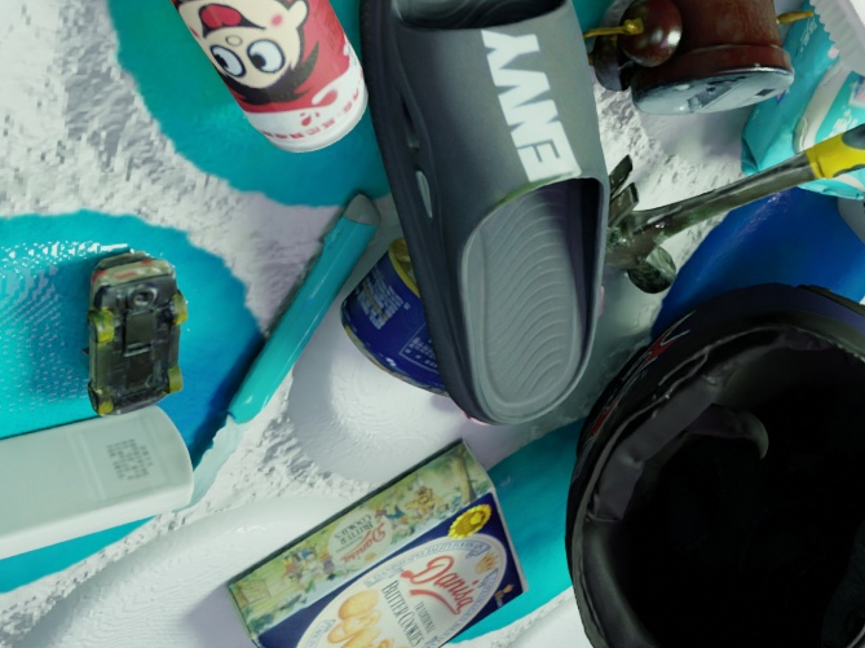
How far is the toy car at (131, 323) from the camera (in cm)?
55.3
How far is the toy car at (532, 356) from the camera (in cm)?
75.0
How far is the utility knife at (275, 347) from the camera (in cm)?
63.5
